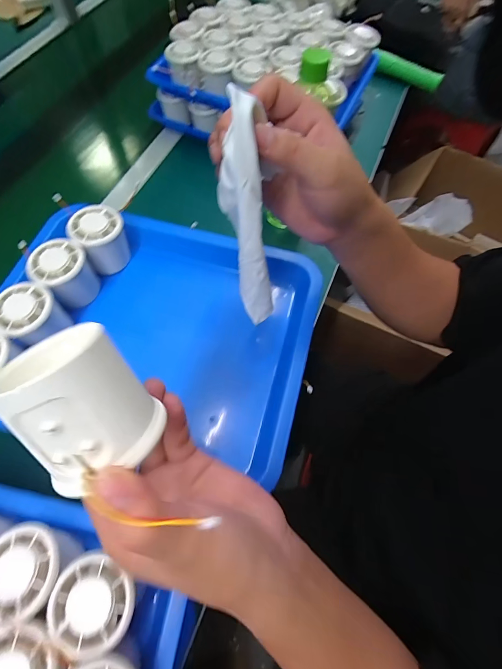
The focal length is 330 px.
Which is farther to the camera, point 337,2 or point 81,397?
point 337,2

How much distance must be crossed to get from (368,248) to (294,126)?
120mm

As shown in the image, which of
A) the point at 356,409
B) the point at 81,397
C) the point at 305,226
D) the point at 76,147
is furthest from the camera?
the point at 76,147

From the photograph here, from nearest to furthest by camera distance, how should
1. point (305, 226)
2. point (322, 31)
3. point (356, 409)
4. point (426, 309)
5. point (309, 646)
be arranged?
point (309, 646) < point (305, 226) < point (426, 309) < point (356, 409) < point (322, 31)

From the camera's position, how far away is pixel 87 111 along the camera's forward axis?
953mm

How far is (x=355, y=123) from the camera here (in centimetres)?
65.0

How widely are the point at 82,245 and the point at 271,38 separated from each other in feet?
1.569

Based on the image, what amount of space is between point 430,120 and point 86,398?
58.17 inches

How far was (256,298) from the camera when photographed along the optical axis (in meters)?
0.264

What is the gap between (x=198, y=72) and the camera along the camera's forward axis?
497mm

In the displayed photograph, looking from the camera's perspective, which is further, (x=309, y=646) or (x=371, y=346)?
(x=371, y=346)

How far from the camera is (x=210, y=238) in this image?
0.375 metres

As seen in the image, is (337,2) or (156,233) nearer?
(156,233)

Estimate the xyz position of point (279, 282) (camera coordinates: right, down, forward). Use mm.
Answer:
(32, -60, 384)

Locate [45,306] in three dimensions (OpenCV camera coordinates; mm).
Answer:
(-199, -27, 305)

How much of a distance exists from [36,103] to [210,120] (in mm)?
541

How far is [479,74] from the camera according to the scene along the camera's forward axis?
3.430ft

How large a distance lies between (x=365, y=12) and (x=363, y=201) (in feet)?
3.272

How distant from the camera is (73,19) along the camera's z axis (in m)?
0.729

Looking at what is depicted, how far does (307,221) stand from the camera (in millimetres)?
269

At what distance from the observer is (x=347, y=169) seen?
0.737 feet

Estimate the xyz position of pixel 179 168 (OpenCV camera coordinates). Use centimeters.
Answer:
(-12.3, -28.1, 54.8)

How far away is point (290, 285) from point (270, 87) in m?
0.199
